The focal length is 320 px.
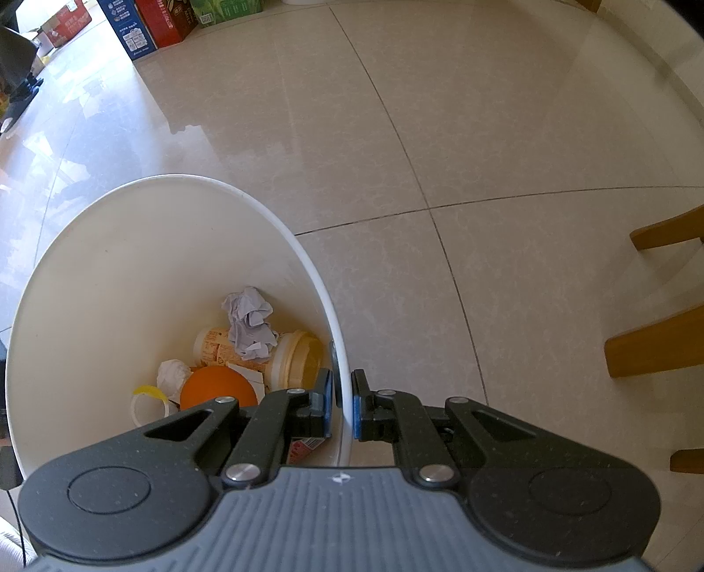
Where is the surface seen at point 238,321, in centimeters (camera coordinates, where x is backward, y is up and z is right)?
(-25.7, -1.3, -8.1)

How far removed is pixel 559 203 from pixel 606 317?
0.601 feet

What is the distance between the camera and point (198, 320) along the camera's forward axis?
0.257 meters

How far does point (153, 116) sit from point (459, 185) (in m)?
0.621

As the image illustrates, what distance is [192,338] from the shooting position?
259mm

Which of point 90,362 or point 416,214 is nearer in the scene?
point 90,362

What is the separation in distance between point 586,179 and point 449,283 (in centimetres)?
34.9

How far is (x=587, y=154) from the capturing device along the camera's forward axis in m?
0.424

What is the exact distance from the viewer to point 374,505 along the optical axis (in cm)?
5.1

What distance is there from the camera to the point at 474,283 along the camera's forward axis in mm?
375

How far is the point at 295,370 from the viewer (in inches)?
10.72

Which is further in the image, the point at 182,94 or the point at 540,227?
the point at 182,94

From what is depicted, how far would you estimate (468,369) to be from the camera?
348 millimetres

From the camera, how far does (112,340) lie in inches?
8.37

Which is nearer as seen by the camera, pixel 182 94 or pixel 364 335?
pixel 364 335

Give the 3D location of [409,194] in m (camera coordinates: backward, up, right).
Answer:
(-0.418, 0.148, 0.096)

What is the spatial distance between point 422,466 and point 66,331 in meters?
0.243

